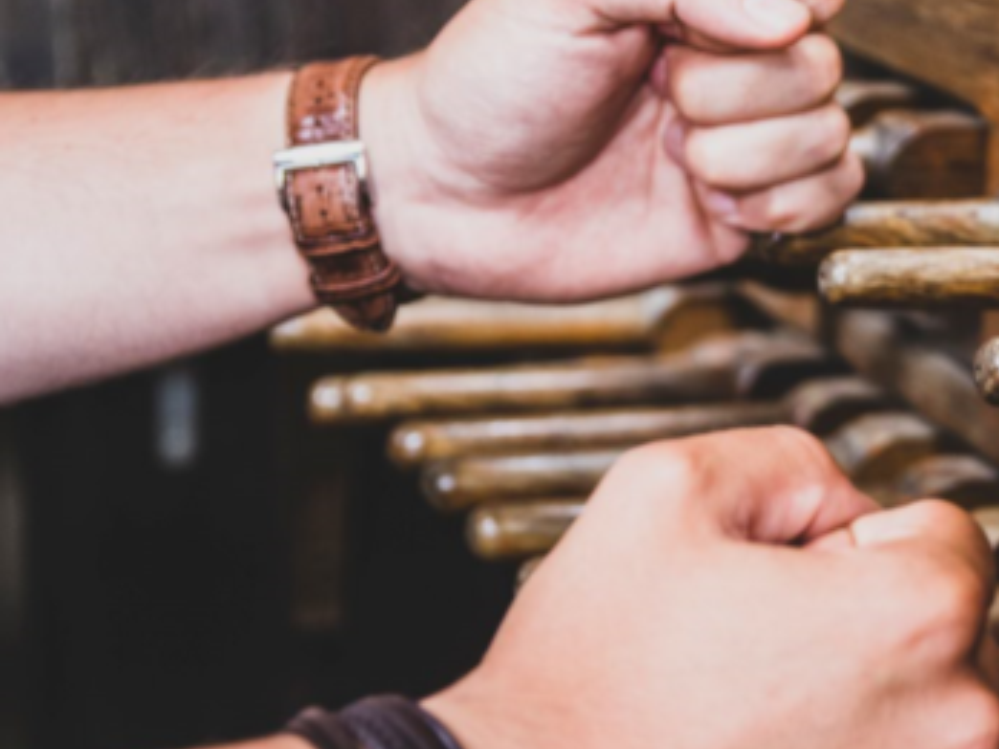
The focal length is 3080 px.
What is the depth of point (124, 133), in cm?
73.6
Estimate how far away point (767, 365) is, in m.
0.767
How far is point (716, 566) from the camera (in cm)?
52.7
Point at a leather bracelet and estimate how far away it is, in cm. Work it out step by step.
Pixel: (334, 196)
Edges: (314, 64), (360, 328)
Size in pixels = √((360 − 314)² + (328 − 64)²) = 268 px
Actual size ≈ 6.3 cm
Depth = focal length × actual size ÷ size in pixels = 3080 × 6.3 ÷ 268 = 72.4 cm
